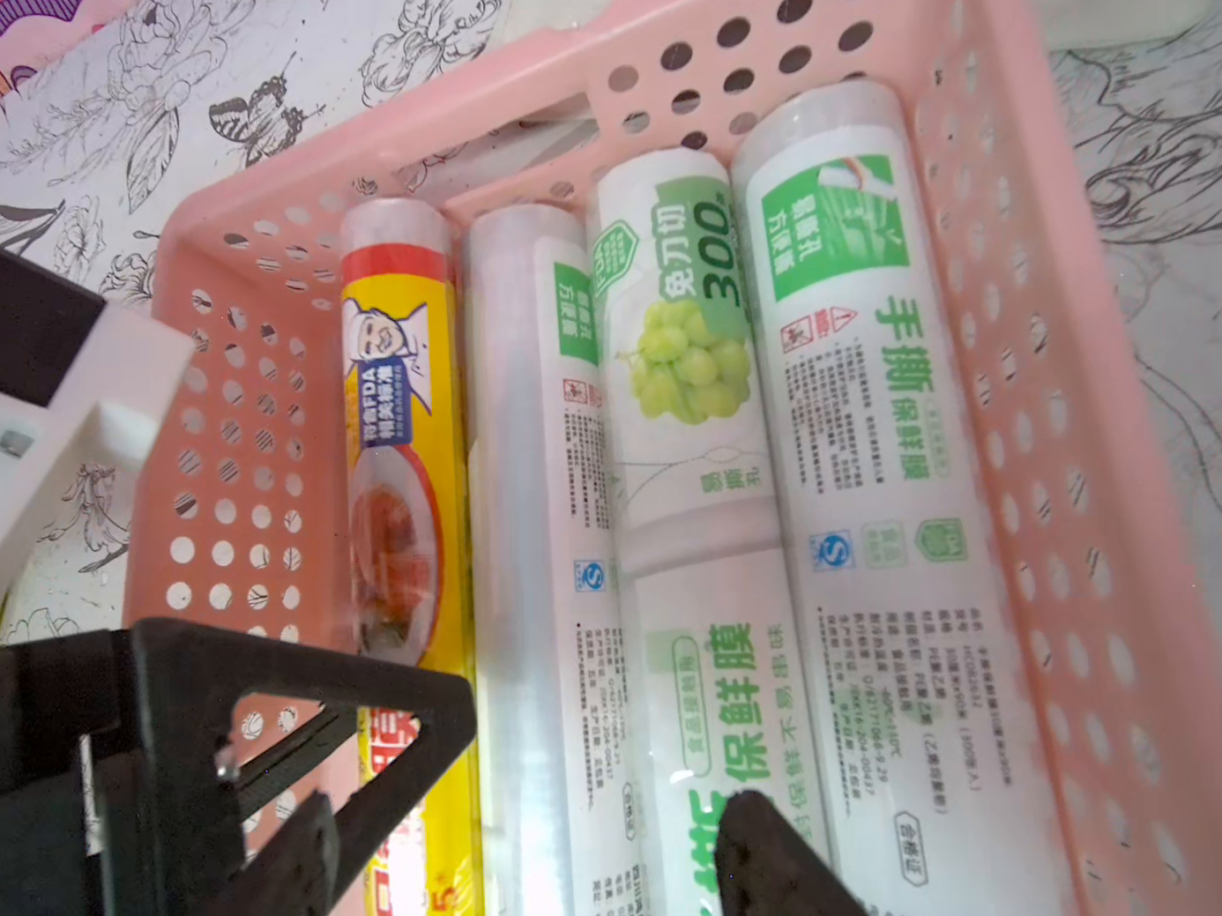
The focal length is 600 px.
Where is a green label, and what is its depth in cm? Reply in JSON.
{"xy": [830, 212], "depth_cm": 15.7}
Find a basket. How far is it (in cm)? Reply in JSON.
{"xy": [700, 47], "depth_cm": 15.9}
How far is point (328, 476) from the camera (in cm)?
26.0
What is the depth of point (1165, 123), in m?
0.172
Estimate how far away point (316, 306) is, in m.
0.259
